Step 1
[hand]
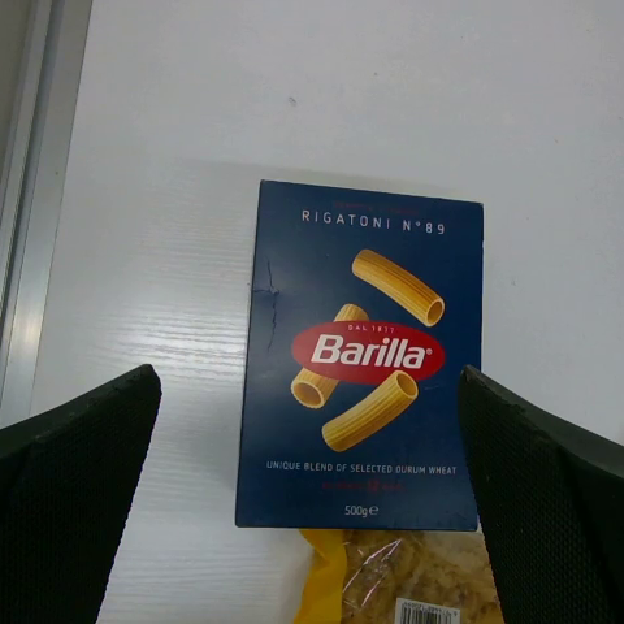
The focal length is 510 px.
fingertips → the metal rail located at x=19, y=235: 0.298 m
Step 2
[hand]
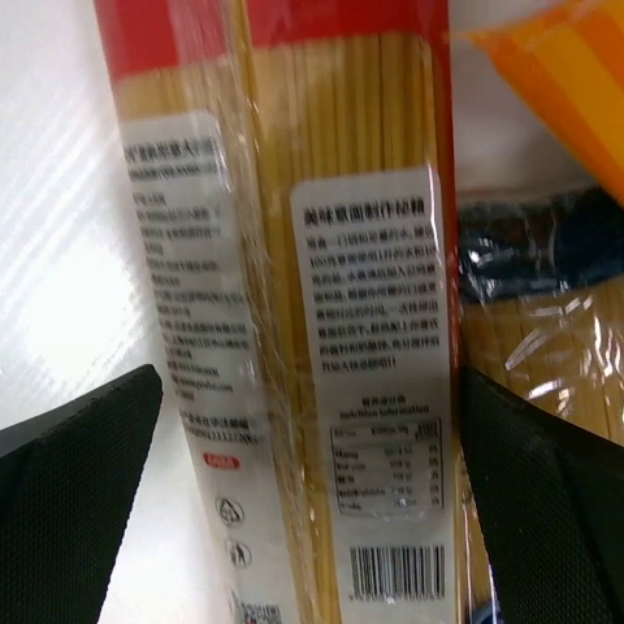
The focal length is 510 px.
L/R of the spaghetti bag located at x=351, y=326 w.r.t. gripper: Right
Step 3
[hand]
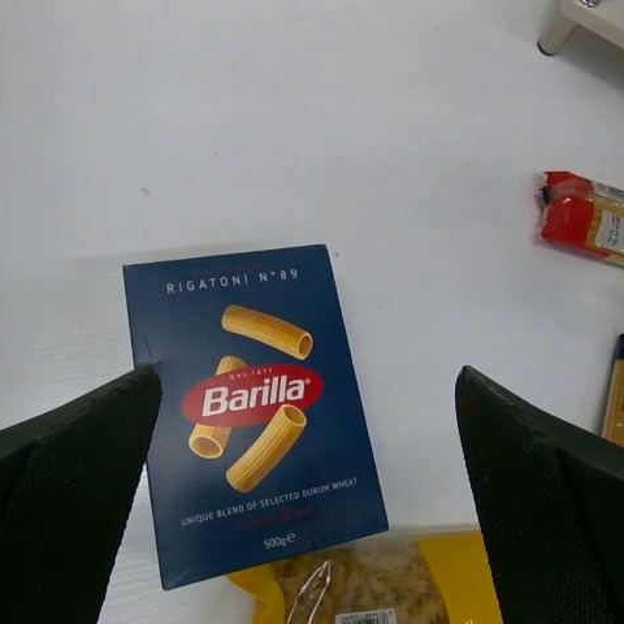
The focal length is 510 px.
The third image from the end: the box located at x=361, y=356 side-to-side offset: Right 0.025 m
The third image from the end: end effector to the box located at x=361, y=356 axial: 0.082 m
